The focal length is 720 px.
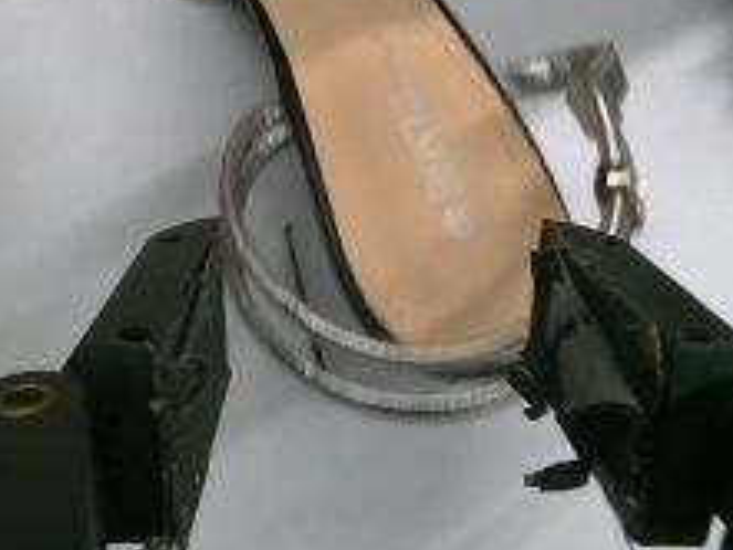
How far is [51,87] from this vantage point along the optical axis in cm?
19.6

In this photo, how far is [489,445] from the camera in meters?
0.19

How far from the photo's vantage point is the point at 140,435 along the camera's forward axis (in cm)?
7.5

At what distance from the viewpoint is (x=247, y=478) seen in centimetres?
17.2

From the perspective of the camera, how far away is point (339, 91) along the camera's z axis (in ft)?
0.52

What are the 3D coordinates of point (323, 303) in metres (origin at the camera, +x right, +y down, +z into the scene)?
(-0.012, 0.007, 0.188)

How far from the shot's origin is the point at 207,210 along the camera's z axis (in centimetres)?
19.3

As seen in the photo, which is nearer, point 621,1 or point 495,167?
point 495,167

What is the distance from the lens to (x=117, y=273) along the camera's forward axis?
0.18 metres

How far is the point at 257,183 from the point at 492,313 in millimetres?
86

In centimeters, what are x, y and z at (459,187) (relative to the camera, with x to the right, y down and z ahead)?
(1.9, -1.8, 15.1)

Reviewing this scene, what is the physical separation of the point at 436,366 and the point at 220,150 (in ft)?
0.32

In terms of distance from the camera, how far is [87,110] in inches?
7.71

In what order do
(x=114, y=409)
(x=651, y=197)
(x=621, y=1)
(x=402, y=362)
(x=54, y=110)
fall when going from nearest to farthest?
(x=114, y=409), (x=402, y=362), (x=54, y=110), (x=651, y=197), (x=621, y=1)

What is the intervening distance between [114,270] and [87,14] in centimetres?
8.2

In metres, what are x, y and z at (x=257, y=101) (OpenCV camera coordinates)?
(-0.032, -0.051, 0.208)

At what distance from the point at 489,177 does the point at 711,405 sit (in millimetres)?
93

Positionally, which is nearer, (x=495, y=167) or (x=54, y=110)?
(x=495, y=167)

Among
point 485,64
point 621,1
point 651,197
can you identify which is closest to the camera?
point 485,64

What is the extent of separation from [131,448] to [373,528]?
11.1 centimetres

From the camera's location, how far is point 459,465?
0.603 ft

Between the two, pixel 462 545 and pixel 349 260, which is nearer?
pixel 349 260

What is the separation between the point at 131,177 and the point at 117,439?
131 millimetres
